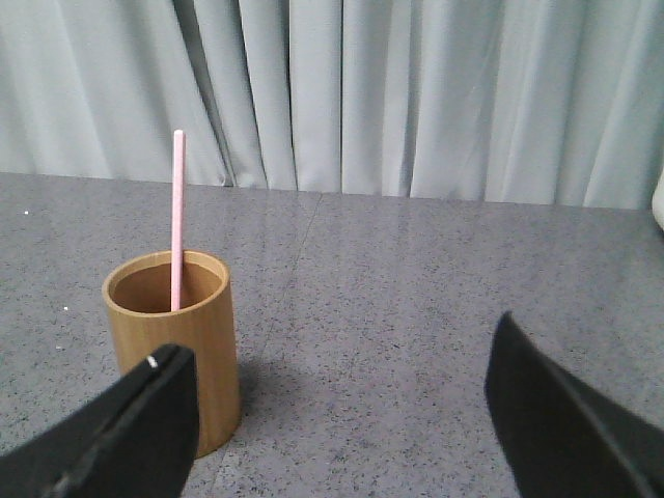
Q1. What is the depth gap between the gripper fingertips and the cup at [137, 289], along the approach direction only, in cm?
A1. Approximately 23.4 cm

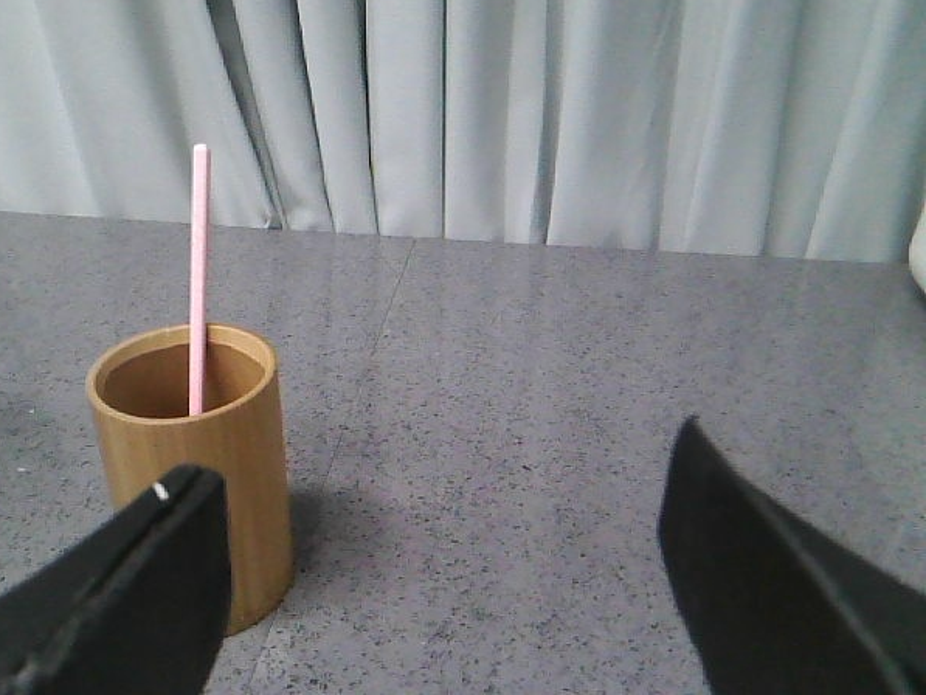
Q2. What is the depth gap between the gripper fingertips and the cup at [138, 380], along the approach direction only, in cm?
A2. Approximately 23.4 cm

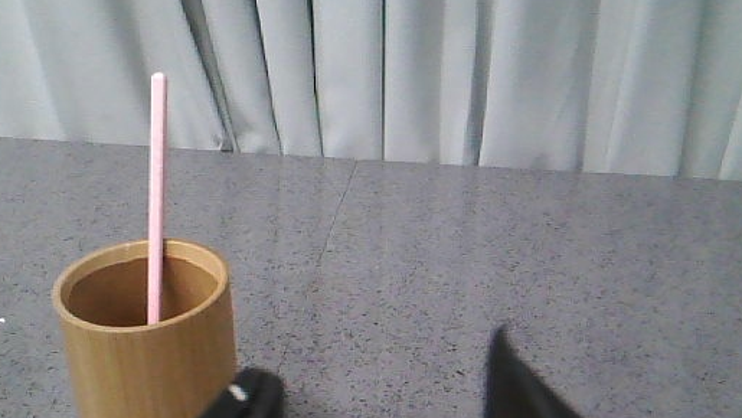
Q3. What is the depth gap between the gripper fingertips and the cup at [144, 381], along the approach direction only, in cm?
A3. Approximately 17.8 cm

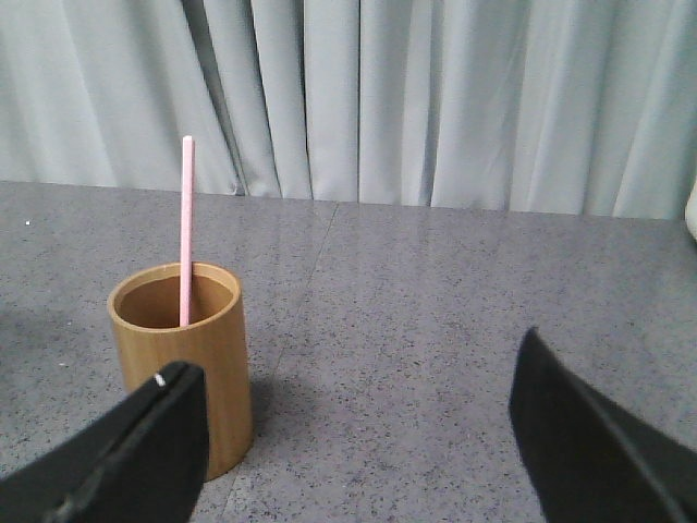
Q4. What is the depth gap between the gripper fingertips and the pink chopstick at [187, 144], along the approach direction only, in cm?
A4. Approximately 27.5 cm

